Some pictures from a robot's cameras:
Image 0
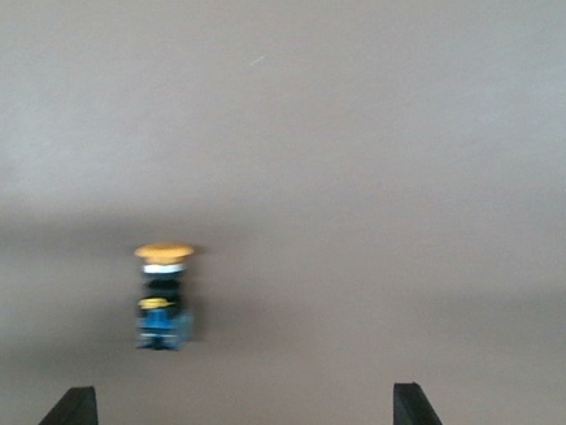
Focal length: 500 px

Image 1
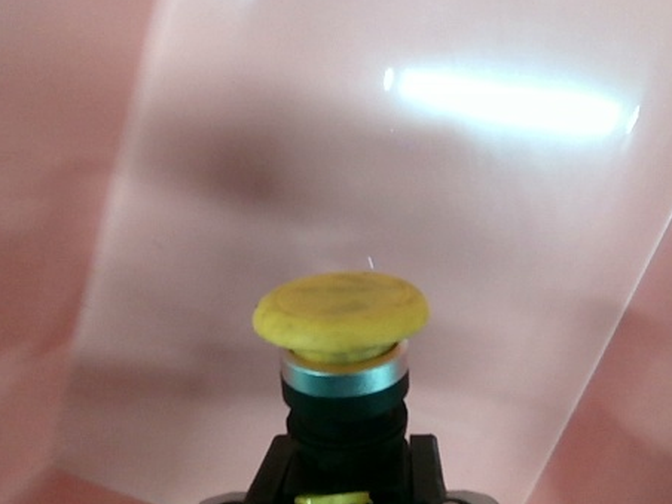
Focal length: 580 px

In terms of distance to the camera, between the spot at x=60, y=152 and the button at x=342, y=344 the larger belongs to the spot at x=60, y=152.
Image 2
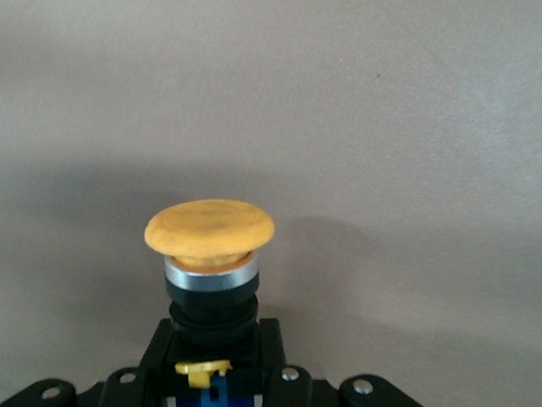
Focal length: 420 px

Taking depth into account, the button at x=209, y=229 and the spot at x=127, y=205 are 11.5 cm apart.
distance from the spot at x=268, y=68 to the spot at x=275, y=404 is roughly 14.6 cm
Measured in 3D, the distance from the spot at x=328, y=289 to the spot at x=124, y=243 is 10.7 cm.
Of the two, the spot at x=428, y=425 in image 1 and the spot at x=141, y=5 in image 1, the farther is the spot at x=428, y=425 in image 1.
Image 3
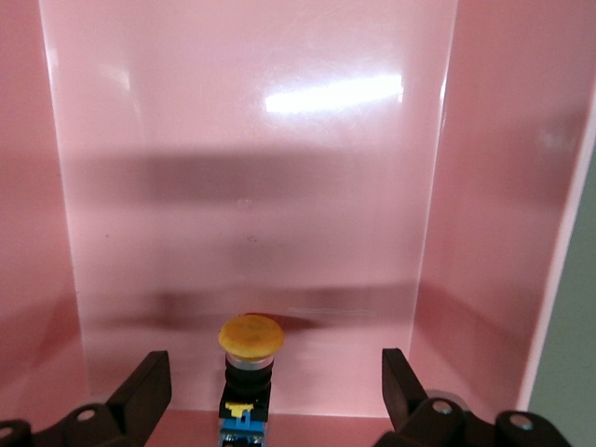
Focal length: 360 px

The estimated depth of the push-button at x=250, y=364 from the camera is 20.5 cm.
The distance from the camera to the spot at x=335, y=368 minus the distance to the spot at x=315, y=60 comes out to 5.2 cm.
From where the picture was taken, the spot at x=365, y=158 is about 20.5 cm away.
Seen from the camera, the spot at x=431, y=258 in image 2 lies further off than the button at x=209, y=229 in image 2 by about 7.9 cm.
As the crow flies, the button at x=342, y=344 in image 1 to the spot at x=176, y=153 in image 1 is 16.3 cm.
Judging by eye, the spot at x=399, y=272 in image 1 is 24.5 cm from the camera.
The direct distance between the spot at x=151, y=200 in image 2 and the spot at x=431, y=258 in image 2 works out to 13.8 cm.
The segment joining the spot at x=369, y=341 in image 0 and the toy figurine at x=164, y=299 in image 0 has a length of 16.0 cm.
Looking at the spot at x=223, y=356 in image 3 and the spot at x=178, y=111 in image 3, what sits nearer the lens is the spot at x=178, y=111 in image 3.
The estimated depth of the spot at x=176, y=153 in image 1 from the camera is 24.9 cm.
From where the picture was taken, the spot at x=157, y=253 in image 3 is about 22.4 cm away.
